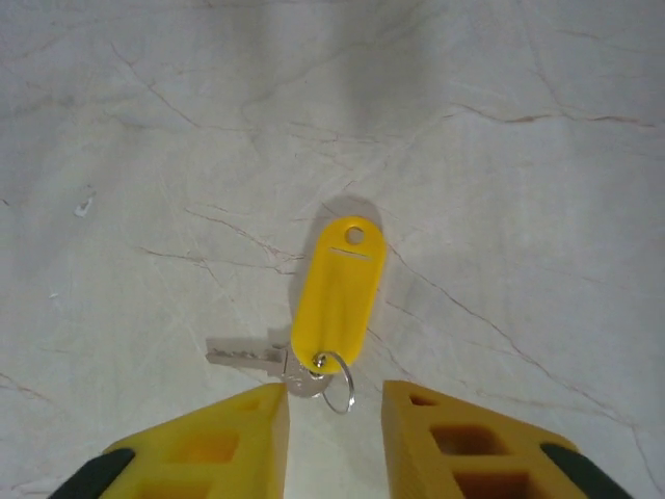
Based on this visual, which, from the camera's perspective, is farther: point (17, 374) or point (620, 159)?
point (17, 374)

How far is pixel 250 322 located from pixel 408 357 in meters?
0.051

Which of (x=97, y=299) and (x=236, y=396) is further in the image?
(x=97, y=299)

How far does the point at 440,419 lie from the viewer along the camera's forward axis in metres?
0.072

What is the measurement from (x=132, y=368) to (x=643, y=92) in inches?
7.20

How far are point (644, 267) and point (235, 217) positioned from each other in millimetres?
123

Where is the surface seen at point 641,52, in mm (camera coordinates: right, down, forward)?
(93, -59, 120)

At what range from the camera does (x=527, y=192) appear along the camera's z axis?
120mm

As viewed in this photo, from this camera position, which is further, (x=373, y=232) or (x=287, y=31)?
(x=287, y=31)

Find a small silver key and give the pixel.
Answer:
(247, 355)

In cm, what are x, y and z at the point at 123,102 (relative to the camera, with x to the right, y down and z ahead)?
(-8.1, -5.9, 16.1)

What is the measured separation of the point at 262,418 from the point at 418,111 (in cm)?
10.4

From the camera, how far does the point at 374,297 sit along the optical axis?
0.410 ft

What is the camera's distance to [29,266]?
15.8 cm

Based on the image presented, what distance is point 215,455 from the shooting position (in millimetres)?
74

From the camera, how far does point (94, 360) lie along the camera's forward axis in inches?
5.68

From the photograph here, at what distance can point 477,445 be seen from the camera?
7.3 cm

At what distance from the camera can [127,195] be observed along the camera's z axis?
15.3 cm
